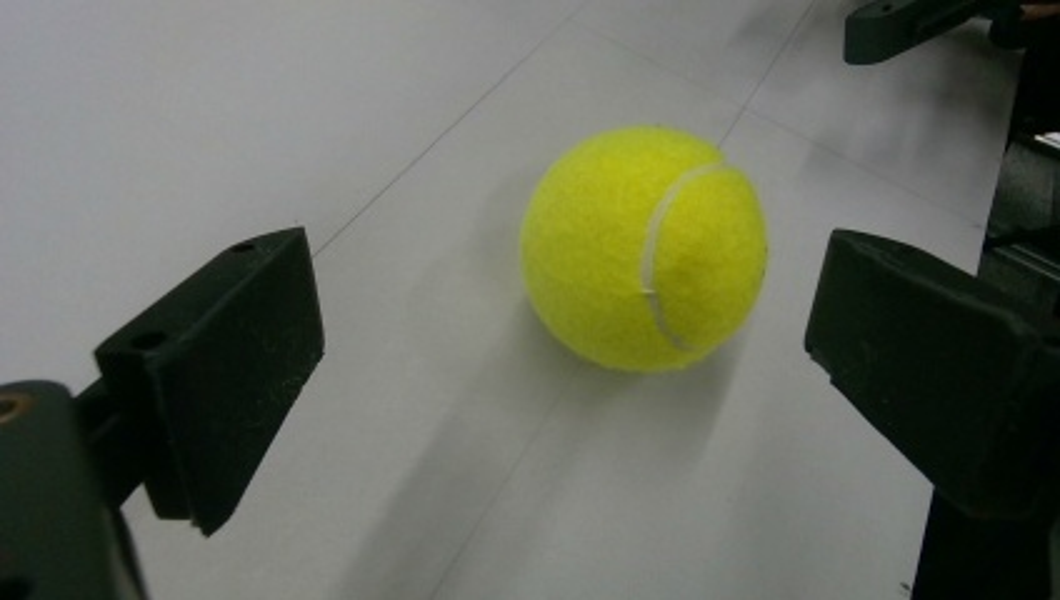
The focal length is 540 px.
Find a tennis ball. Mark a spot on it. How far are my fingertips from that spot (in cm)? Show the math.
Where the fingertips would meet: pixel (553, 276), depth ≈ 10.8 cm
Tennis ball: pixel (641, 241), depth ≈ 12.3 cm
Forward = object depth − fingertip depth = 12.3 − 10.8 = 1.5 cm
Right of the fingertips ≈ 2.0 cm
Down from the fingertips ≈ -0.9 cm
Straight-line distance = √(forward² + right² + down²) = √(1.5² + 2.0² + (-0.9)²) = 2.7 cm
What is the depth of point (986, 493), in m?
0.066
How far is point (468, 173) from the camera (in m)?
0.203
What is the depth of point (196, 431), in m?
0.064
